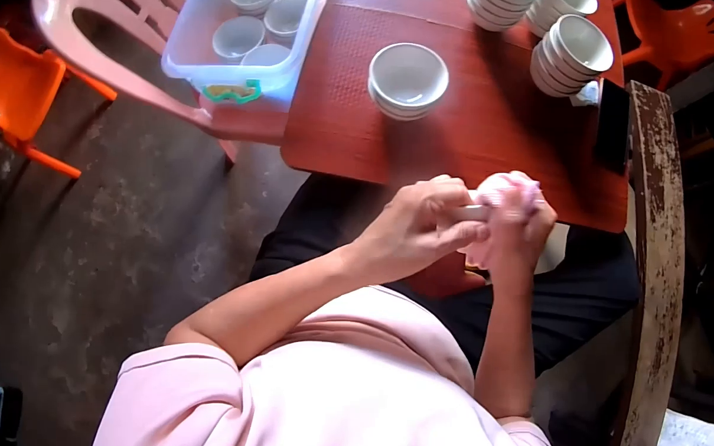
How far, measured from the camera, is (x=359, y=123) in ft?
1.689

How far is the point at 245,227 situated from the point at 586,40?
39.58 inches

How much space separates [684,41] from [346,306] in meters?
1.519

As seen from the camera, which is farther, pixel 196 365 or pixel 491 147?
pixel 491 147

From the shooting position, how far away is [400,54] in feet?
1.448

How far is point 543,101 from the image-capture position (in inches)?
20.59

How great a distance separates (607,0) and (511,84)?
0.381 m

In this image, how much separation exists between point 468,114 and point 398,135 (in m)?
0.117

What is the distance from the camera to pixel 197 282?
3.413 ft

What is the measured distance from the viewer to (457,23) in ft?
1.759

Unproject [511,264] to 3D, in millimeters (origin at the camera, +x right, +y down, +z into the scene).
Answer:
(132, 37, 292)

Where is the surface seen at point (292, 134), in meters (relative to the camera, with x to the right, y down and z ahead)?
(-0.095, -0.127, 0.511)

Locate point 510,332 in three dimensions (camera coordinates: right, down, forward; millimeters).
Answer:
(155, 114, 337)

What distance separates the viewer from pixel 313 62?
1.712 ft

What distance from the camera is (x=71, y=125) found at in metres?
1.097

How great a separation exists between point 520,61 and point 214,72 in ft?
1.626

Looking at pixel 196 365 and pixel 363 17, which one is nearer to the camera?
pixel 196 365

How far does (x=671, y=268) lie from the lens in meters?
0.520

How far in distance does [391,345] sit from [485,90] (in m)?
0.412

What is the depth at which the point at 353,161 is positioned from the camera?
516 mm
